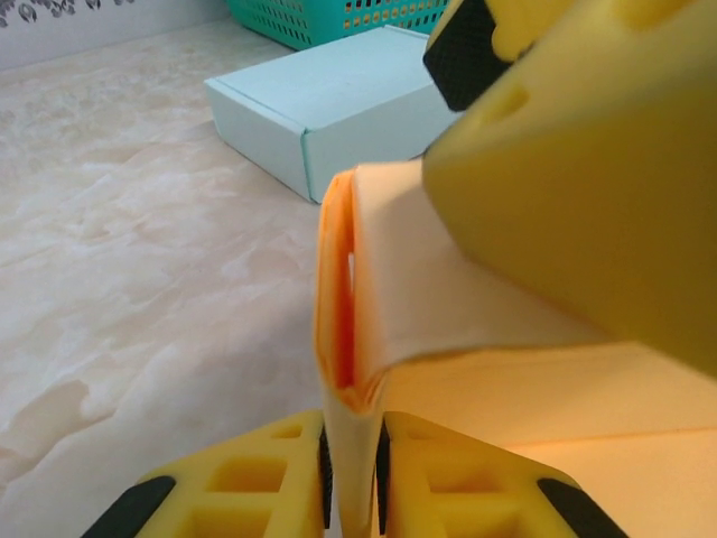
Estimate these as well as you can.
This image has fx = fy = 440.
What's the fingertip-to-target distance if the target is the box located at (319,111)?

0.179m, roughly.

